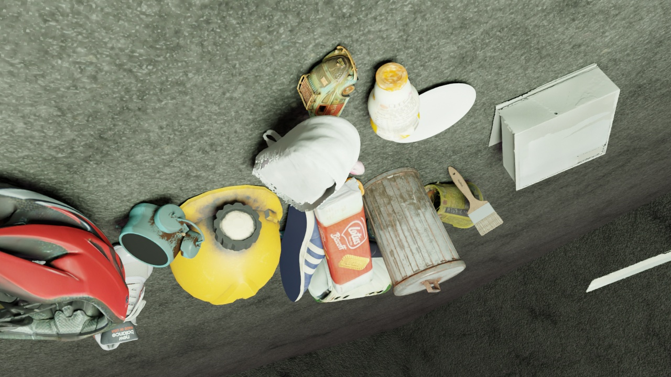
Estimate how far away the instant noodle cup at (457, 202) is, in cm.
98.4
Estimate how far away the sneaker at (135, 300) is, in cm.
78.5
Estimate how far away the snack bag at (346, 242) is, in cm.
79.8
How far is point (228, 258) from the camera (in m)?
0.706
